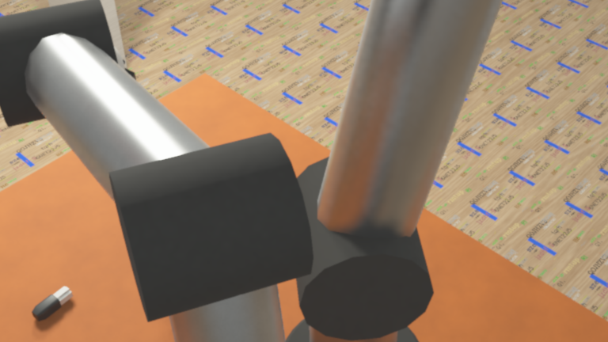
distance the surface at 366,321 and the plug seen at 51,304 35.3 cm.
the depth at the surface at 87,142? 47.2 cm.
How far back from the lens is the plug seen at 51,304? 84.1 cm.
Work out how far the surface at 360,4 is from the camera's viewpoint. 286.9 cm.
